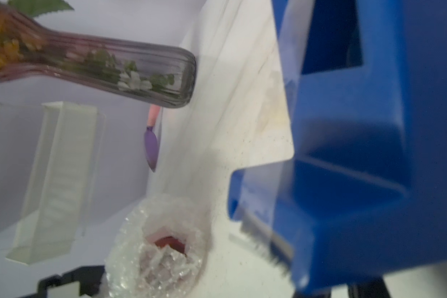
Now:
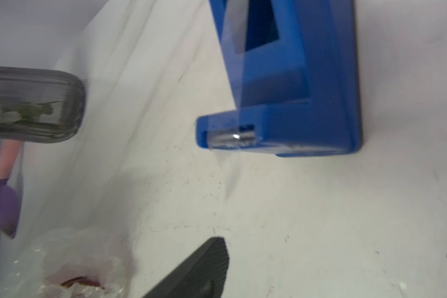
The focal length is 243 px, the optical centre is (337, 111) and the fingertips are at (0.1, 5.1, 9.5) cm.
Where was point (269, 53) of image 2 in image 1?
[343, 86]
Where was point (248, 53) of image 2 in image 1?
[308, 78]
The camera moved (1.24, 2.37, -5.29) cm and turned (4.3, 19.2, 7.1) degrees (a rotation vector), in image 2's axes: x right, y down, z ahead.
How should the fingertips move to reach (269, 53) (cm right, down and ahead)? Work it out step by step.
Match in image 1: (343, 86)
Lens distortion: small
Without the rotation = (343, 86) rotated by (-4.3, -19.2, -7.1) degrees = (257, 108)
Shift in y = 108 - 53 = 55 px
Pixels from centre = 108 - 111 = -3 px
Depth = (focal length × move down - pixels from centre × move ahead) / shift = (243 × 2.37 - (-3) × (-5.29)) / 55 = (575.91 - 15.87) / 55 = 560.04 / 55 = 10.2 cm
Right of the camera ≈ -2.9 cm
Down from the camera ≈ -2.2 cm
From the fingertips = (right, down, depth) - fingertips = (-2.9, -2.2, 10.2) - (0.1, 5.1, 9.5) = (-3.0, -7.3, 0.7) cm
Would the fingertips close on that exact spot? no
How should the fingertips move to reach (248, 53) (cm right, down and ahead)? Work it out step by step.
Match in image 1: (308, 78)
Lens distortion: small
Without the rotation = (308, 78) rotated by (-4.3, -19.2, -7.1) degrees = (216, 104)
Shift in y = 104 - 53 = 51 px
Pixels from centre = 104 - 111 = -7 px
Depth = (focal length × move down - pixels from centre × move ahead) / shift = (243 × 2.37 - (-7) × (-5.29)) / 51 = (575.91 - 37.03) / 51 = 538.88 / 51 = 10.6 cm
Right of the camera ≈ -3.9 cm
Down from the camera ≈ -2.3 cm
From the fingertips = (right, down, depth) - fingertips = (-3.9, -2.3, 10.6) - (0.1, 5.1, 9.5) = (-4.0, -7.4, 1.1) cm
Would the fingertips close on that exact spot? no
